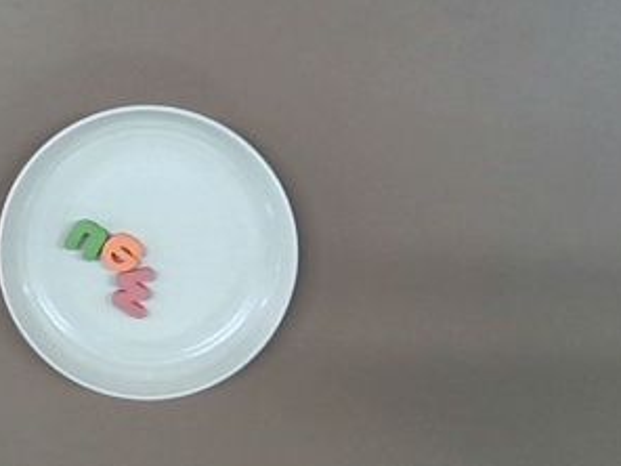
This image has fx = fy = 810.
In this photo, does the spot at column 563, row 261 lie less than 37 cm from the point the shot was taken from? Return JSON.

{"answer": false}

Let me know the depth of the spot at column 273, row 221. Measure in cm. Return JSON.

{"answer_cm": 54.2}

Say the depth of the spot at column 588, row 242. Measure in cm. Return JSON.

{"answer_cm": 59.8}

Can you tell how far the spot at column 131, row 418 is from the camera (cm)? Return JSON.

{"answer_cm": 57.1}

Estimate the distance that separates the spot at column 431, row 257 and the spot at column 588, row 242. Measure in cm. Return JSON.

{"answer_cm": 11.0}

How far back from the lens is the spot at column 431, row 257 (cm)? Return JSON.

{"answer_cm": 58.2}

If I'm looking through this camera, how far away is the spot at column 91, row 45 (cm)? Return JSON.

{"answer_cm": 51.8}

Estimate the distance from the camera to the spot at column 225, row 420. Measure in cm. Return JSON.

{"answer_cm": 58.2}

